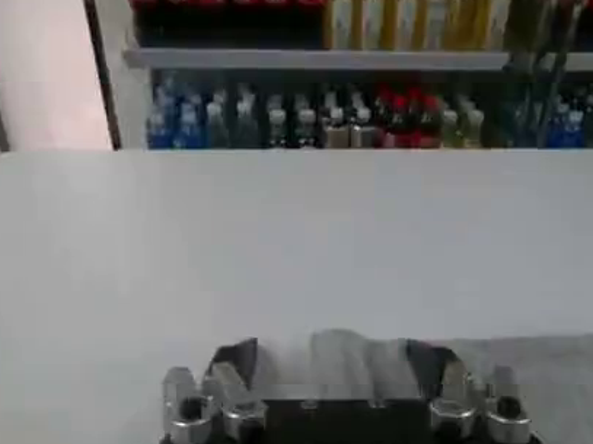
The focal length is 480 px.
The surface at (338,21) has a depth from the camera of 1.092 meters.
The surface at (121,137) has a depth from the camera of 1.103 meters.
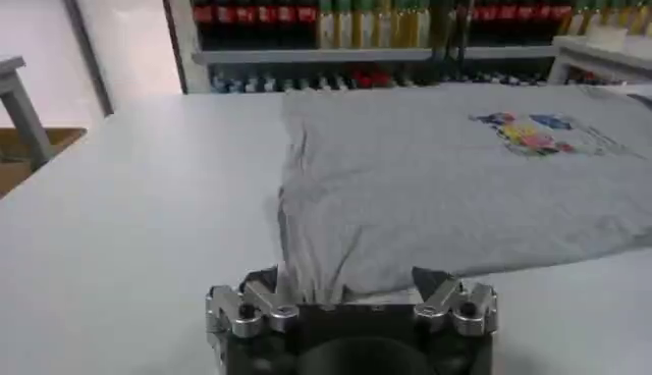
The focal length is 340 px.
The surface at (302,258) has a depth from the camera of 0.244 meters.
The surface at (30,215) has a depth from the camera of 0.285 meters.
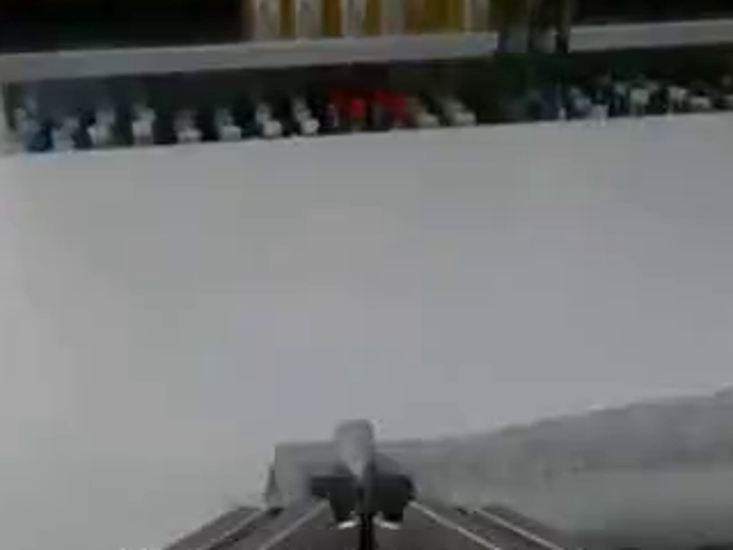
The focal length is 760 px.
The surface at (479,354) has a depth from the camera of 0.326 meters.
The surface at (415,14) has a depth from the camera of 1.323 meters.
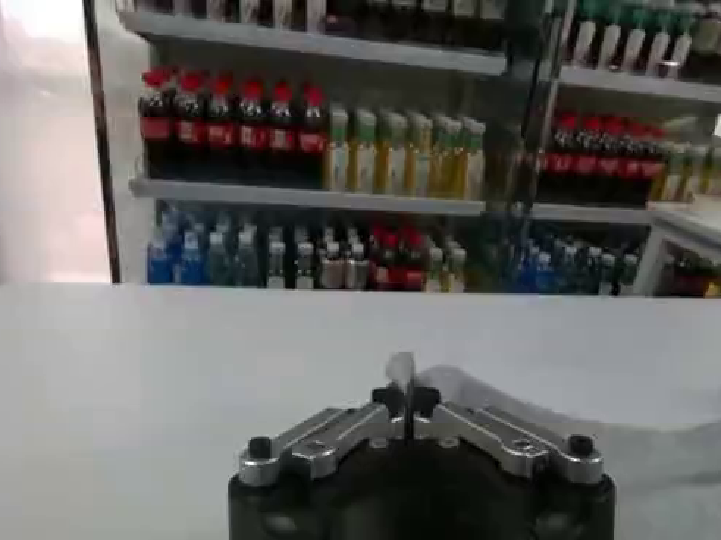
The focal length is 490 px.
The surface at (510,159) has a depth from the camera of 1.182 meters.
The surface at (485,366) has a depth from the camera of 0.408 meters.
